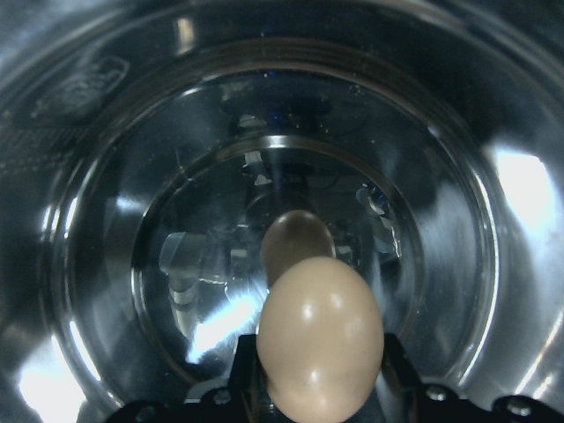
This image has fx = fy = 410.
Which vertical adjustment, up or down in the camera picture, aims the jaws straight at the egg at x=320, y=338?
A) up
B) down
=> A
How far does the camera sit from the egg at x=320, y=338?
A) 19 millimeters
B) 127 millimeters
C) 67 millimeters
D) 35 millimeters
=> B
